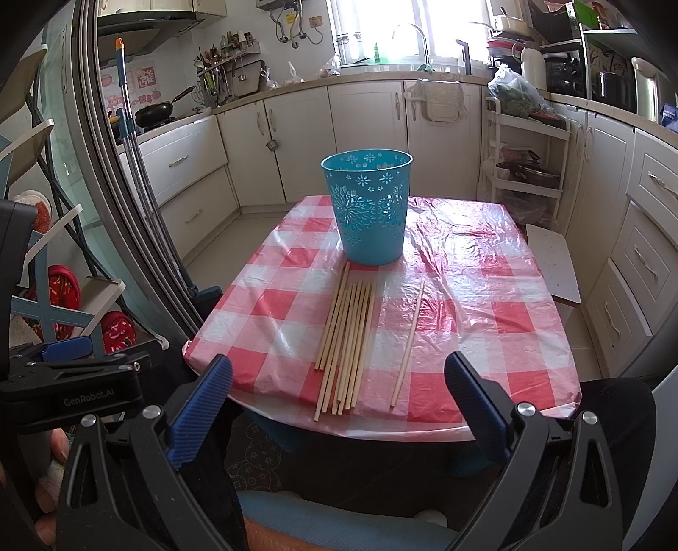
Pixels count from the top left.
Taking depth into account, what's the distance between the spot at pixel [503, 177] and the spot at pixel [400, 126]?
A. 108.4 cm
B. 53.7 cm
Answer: B.
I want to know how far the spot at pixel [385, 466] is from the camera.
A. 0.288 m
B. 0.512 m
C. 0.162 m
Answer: B.
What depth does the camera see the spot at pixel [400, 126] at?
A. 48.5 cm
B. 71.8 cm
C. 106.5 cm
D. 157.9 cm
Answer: C.
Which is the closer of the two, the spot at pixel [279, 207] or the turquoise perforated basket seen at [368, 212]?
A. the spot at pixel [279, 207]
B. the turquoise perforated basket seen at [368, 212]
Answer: B.
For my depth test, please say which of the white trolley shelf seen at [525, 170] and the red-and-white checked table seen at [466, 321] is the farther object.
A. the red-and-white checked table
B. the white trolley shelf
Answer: B.
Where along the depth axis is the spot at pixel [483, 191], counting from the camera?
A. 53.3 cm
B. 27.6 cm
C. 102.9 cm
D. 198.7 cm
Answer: C.
